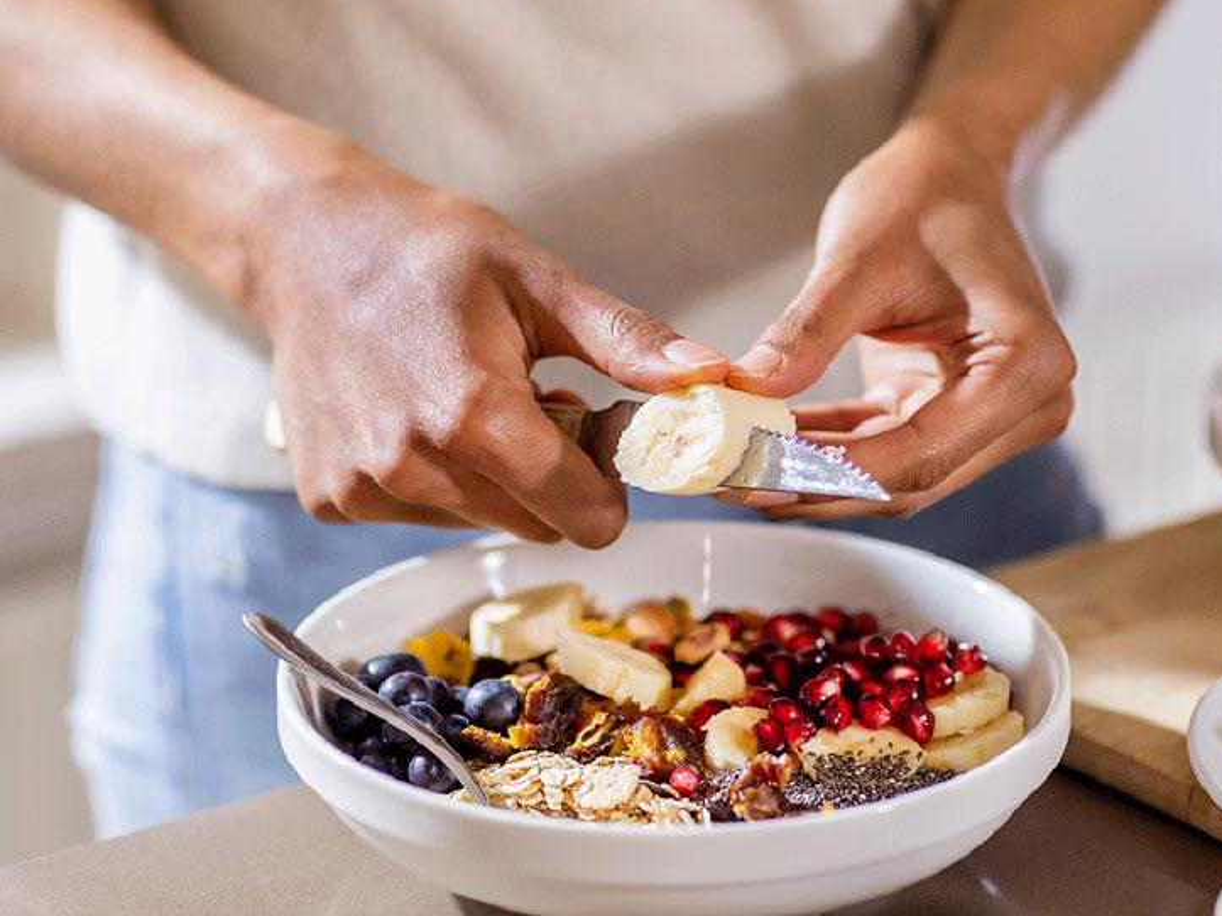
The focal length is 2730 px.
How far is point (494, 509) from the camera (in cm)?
81.2
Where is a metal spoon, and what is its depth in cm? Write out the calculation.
Position in the image: (357, 695)
Edges: (244, 614), (489, 801)
Size in the image = √((489 − 244)² + (801 − 614)²) = 308 px
True size ≈ 8.5 cm
Distance = focal length × true size ÷ size in the image = 2730 × 8.5 ÷ 308 = 75.3 cm
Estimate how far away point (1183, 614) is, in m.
0.938
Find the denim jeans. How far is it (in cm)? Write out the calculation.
Position in the image: (289, 561)
Edges: (78, 654), (1075, 485)
Size in the image = √((1075 − 78)² + (654 − 485)²) = 1011 px
True size ≈ 38.2 cm
Distance = focal length × true size ÷ size in the image = 2730 × 38.2 ÷ 1011 = 103.2 cm
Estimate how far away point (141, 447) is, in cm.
102.6
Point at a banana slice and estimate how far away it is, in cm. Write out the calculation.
Position in the image: (695, 438)
Edges: (616, 467), (786, 404)
Size in the image = √((786 − 616)² + (467 − 404)²) = 181 px
True size ≈ 5.1 cm
Distance = focal length × true size ÷ size in the image = 2730 × 5.1 ÷ 181 = 76.9 cm
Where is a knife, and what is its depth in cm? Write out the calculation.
Position in the image: (754, 465)
Edges: (272, 404), (876, 480)
Size in the image = √((876 − 272)² + (480 − 404)²) = 609 px
True size ≈ 17.1 cm
Distance = focal length × true size ÷ size in the image = 2730 × 17.1 ÷ 609 = 76.7 cm
